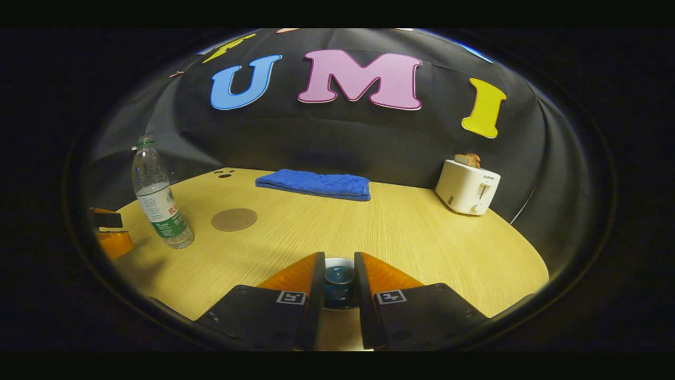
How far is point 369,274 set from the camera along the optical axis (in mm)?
100

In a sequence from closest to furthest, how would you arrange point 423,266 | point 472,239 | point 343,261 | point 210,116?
point 343,261
point 423,266
point 472,239
point 210,116

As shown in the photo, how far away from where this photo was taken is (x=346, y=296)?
96 mm

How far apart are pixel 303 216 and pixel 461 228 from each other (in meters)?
0.379

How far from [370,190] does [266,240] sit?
373mm

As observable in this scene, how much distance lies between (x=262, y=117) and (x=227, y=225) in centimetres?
43.1

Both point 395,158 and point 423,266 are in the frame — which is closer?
point 423,266

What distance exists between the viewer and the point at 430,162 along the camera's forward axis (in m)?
0.529

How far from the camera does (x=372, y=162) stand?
55.8cm

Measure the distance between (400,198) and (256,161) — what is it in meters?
0.554

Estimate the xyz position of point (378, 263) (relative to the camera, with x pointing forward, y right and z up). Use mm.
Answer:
(118, 31, -60)

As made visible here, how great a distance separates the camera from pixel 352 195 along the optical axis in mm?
455

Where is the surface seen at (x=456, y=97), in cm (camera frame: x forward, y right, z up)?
(36.0, 38.2, 35.4)

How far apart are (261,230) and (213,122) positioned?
59.5cm

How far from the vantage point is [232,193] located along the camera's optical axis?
409 mm

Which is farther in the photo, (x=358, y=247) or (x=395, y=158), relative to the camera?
(x=395, y=158)

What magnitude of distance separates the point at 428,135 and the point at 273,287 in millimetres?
584

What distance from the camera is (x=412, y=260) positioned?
234 millimetres

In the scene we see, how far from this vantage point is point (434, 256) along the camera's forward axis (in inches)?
9.49

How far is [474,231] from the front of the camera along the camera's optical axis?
31.4 cm

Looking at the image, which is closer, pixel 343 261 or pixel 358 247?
pixel 343 261

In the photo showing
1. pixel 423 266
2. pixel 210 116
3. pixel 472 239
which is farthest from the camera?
pixel 210 116

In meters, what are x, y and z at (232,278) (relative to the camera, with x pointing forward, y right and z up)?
(0.162, -0.137, -0.124)
